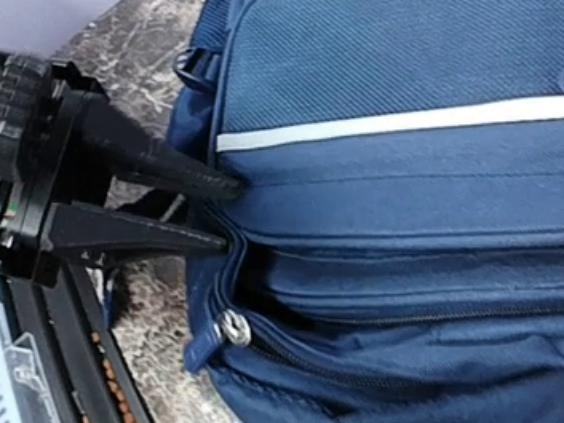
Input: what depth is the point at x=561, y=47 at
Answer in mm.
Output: ~194 millimetres
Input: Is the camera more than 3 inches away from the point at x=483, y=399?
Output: Yes
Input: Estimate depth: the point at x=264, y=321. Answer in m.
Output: ~0.209 metres
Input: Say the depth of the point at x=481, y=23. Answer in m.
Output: ~0.214 metres
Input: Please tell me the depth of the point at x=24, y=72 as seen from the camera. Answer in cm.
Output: ~15.3 centimetres
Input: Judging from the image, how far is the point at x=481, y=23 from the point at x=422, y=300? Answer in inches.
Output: ~4.7 inches
